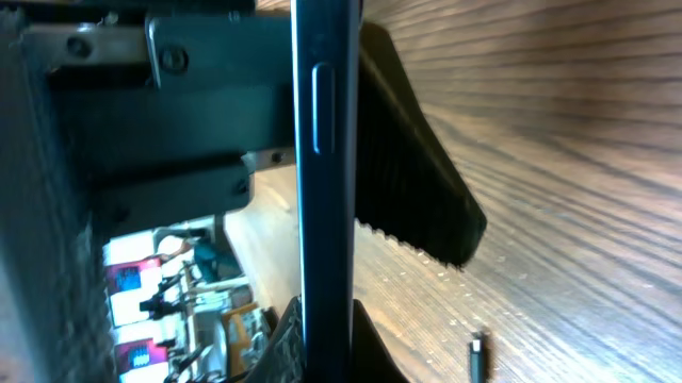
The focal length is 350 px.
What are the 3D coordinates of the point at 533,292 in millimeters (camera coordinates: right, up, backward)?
(90, -47, -158)

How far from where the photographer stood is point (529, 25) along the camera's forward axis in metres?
0.148

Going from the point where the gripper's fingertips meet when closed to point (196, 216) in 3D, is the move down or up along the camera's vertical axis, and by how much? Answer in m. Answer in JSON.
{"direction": "up", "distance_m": 0.026}

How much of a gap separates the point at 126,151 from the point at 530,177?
0.159 m

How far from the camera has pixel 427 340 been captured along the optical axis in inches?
8.99

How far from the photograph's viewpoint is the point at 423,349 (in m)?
0.232

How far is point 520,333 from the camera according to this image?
167mm

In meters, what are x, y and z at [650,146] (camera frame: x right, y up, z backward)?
(0.106, 0.015, -0.116)

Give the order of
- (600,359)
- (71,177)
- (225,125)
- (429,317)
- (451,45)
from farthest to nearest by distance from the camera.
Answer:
(429,317)
(451,45)
(600,359)
(225,125)
(71,177)

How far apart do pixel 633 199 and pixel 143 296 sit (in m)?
3.360

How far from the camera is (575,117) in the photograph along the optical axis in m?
0.135

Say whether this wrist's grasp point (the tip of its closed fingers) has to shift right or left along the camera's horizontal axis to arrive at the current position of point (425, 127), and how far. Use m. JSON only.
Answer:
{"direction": "right", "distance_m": 0.023}

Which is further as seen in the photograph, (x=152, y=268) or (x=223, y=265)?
(x=223, y=265)

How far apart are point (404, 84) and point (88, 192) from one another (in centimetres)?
9.5

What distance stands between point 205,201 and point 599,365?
6.51 inches

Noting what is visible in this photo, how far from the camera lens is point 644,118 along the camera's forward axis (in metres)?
0.117

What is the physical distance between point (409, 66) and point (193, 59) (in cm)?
15.7

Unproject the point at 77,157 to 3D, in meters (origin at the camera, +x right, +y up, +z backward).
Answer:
(-0.072, 0.009, -0.095)

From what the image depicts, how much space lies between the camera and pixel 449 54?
18.9 centimetres

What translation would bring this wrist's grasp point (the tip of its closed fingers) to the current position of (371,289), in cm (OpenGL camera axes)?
(2.8, -4.8, -19.1)

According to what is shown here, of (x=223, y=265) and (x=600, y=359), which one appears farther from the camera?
(x=223, y=265)

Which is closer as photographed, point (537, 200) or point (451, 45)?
point (537, 200)

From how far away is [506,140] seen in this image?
0.163 m

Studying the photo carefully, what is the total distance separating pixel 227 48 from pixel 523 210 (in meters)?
0.141

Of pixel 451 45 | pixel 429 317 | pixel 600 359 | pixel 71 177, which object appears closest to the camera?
pixel 71 177

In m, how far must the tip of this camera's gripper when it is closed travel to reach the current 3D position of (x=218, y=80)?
0.075

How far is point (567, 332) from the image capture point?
0.480 feet
